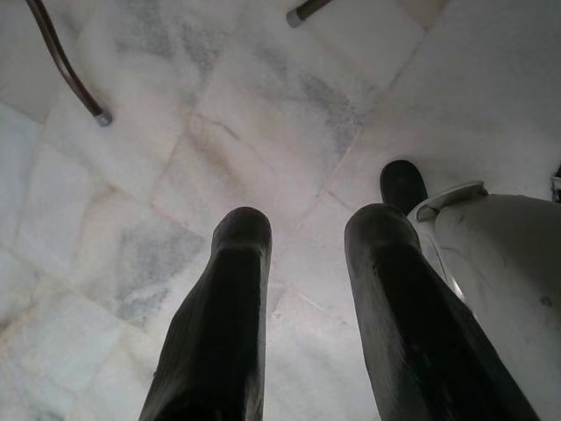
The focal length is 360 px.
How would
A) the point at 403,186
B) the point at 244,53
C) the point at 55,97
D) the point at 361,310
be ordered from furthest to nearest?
the point at 55,97 > the point at 244,53 > the point at 403,186 > the point at 361,310

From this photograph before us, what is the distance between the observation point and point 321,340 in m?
0.656

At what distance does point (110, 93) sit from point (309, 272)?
49.2cm

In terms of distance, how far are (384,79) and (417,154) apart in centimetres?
13.4

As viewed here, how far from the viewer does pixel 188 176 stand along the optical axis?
651 mm

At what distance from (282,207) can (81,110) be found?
42.7 cm

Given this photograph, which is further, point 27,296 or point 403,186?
point 27,296

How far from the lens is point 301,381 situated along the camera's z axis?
67.4 centimetres

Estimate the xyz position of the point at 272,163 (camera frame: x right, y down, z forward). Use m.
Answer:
(-0.020, -0.080, 0.620)

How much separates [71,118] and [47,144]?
0.076m

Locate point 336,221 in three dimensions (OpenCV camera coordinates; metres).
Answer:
(0.090, 0.020, 0.614)

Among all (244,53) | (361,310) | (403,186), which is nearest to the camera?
(361,310)

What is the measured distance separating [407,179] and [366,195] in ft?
0.244

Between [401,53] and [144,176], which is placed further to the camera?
[144,176]

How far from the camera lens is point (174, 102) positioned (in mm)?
640

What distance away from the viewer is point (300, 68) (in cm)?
59.7

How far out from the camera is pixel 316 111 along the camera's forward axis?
60.2 cm

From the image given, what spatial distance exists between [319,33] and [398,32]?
0.126m

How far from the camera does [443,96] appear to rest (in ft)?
1.867

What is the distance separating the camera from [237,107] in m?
0.621

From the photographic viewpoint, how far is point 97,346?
2.441 ft

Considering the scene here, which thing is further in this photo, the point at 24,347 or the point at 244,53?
the point at 24,347

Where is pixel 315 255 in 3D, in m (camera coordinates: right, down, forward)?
(0.056, 0.081, 0.631)
